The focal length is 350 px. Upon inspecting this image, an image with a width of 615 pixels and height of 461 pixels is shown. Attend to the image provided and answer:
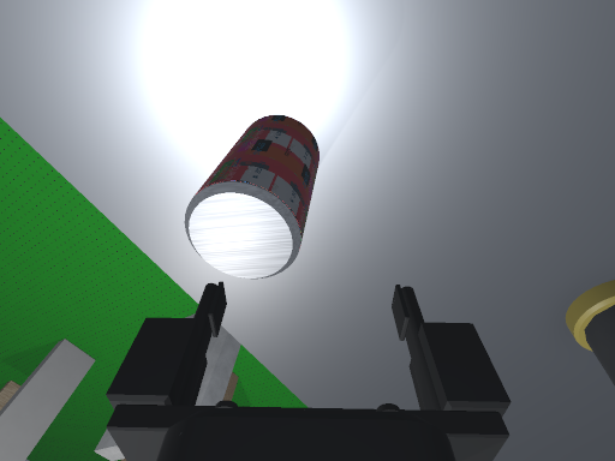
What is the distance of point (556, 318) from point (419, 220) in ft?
0.630

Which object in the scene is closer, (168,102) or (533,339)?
(168,102)

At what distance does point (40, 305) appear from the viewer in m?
1.988

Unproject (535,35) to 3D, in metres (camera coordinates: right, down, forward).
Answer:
(0.146, -0.125, 0.223)

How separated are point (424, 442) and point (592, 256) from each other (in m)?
0.341

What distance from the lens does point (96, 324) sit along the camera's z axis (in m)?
2.030

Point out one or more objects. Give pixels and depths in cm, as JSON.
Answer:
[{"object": "can", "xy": [256, 201], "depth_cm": 17.5}]

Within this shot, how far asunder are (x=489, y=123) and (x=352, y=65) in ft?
0.360

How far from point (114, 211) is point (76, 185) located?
1.61 inches

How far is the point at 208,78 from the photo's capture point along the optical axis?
10.32 inches

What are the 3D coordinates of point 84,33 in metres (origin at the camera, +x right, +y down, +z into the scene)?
(-0.163, -0.145, 0.254)

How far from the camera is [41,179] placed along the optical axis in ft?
4.844

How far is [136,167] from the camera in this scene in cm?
31.4

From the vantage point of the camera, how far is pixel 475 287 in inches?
13.67

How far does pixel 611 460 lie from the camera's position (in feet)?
1.640

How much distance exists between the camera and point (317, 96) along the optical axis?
260 mm

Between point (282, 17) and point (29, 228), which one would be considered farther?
point (29, 228)

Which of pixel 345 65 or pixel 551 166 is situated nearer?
pixel 345 65
